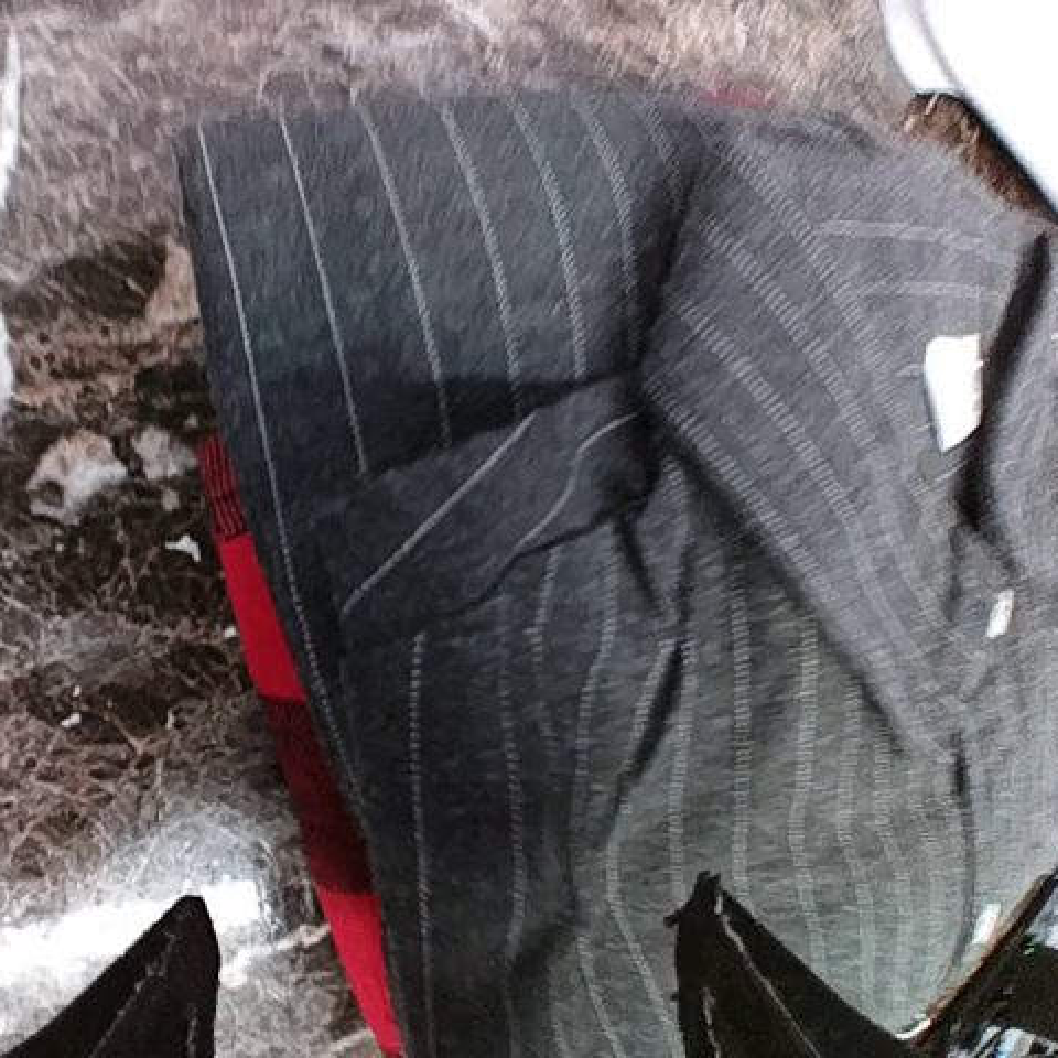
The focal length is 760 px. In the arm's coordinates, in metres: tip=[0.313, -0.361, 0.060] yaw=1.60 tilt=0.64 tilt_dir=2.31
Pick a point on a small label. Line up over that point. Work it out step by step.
Small label: pixel (953, 353)
Going straight down, the gripper lands at: (448, 930)
Error right in the image ≈ 0.117 m
Error up in the image ≈ 0.089 m
Image right, in the arm's axes = (cos(yaw), sin(yaw)) = (cos(1.60), sin(1.60)) = (-0.029, 1.000)
Image up, in the arm's axes = (-sin(yaw), cos(yaw)) = (-1.000, -0.029)
Move = error right * image right + error up * image up = 0.117 * (-0.029, 1.000) + 0.089 * (-1.000, -0.029) = (-0.092, 0.114) m
Goal = tip + move = (0.313, -0.361) + (-0.092, 0.114) = (0.221, -0.247) m
Distance to move = sqrt((-0.092)^2 + 0.114^2) = 0.146 m
Lined up to begin with (within 0.02 m)? 0.146 >= 0.02, so no
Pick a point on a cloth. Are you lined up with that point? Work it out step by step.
Cloth: pixel (651, 596)
Going straight down, the gripper lands at: (448, 930)
Error right in the image ≈ 0.031 m
Error up in the image ≈ 0.044 m
Image right, in the arm's axes = (cos(yaw), sin(yaw)) = (cos(1.60), sin(1.60)) = (-0.029, 1.000)
Image up, in the arm's axes = (-sin(yaw), cos(yaw)) = (-1.000, -0.029)
Move = error right * image right + error up * image up = 0.031 * (-0.029, 1.000) + 0.044 * (-1.000, -0.029) = (-0.045, 0.030) m
Goal = tip + move = (0.313, -0.361) + (-0.045, 0.030) = (0.268, -0.331) m
Distance to move = sqrt((-0.045)^2 + 0.030^2) = 0.054 m
Lined up (within 0.02 m)? 0.054 >= 0.02, so no
